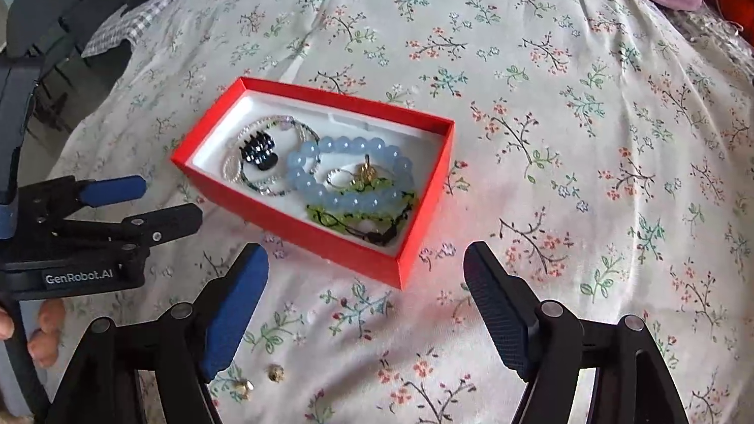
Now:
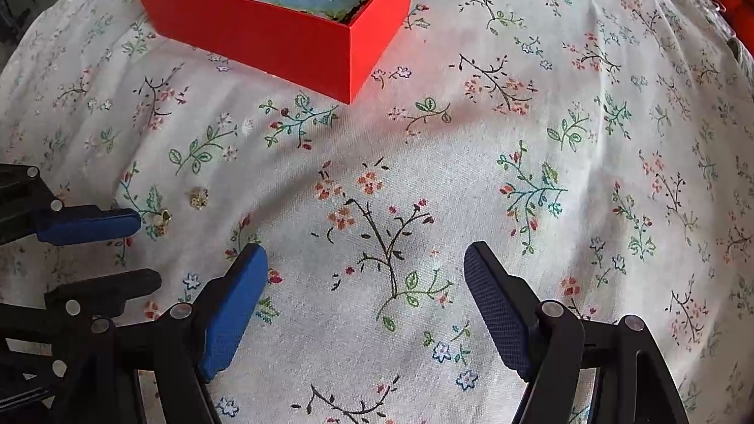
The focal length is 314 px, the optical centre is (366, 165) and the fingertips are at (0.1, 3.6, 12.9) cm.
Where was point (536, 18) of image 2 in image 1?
[571, 148]
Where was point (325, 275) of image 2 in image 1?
out of view
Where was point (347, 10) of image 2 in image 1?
[392, 215]
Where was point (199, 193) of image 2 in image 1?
[275, 369]
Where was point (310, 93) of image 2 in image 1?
[364, 279]
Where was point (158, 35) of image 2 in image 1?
[207, 200]
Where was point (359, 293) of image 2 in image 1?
out of view
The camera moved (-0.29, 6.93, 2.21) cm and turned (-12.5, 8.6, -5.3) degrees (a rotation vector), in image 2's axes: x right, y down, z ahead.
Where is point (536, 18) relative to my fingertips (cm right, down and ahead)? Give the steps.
Same point in image 1: (571, 148)
Lens distortion: too large to triangulate
Depth by eye: about 20.1 cm
Right of the camera: about 13.3 cm
Down from the camera: about -11.6 cm
Offset = (right, down, depth) - fingertips = (13.3, -11.6, 20.1) - (0.1, 3.6, 12.9) = (13.2, -15.2, 7.2) cm
Would closing now pinch that exact spot? no
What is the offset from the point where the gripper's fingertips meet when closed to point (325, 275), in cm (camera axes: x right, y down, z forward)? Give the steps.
Same point in image 1: out of view, so can't triangulate
Depth by eye: about 13.0 cm
Right of the camera: about -1.8 cm
Down from the camera: about 4.8 cm
Offset = (right, down, depth) - fingertips = (-1.8, 4.8, 13.0) - (0.1, 3.6, 12.9) = (-1.9, 1.2, 0.1) cm
Would closing now pinch that exact spot? maybe
